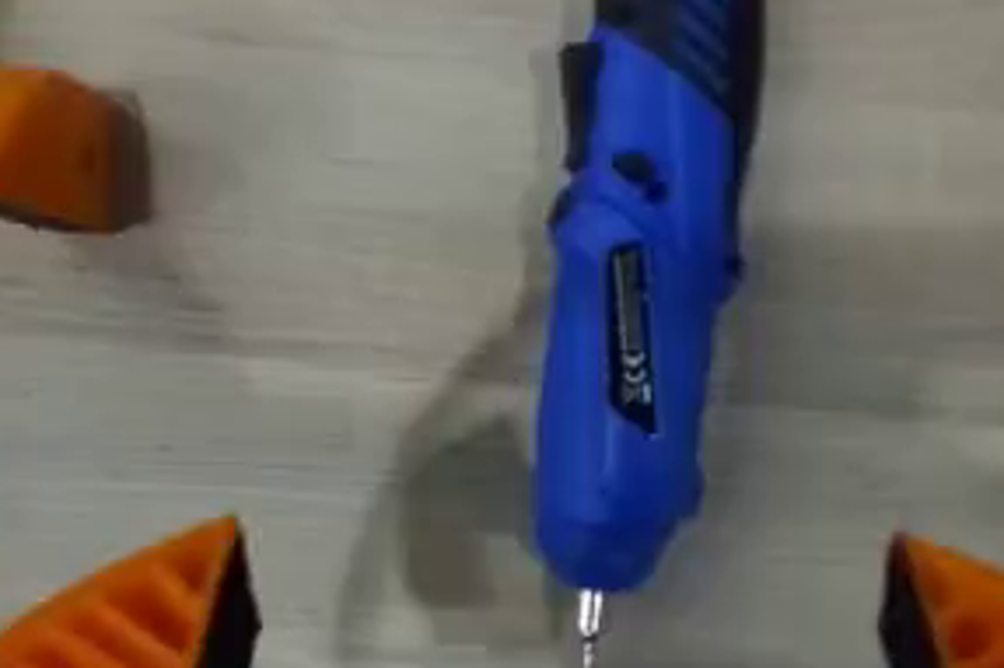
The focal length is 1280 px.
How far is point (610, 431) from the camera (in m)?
0.342
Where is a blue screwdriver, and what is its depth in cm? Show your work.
Pixel: (662, 71)
Edge pixels: (557, 277), (735, 289)
Span in pixels = √((735 − 557)² + (289 − 277)²) = 178 px
True span ≈ 4.9 cm
Distance = focal length × true span ÷ span in pixels = 1280 × 4.9 ÷ 178 = 35.2 cm
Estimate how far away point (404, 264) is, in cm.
38.1
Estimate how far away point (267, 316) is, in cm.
38.3
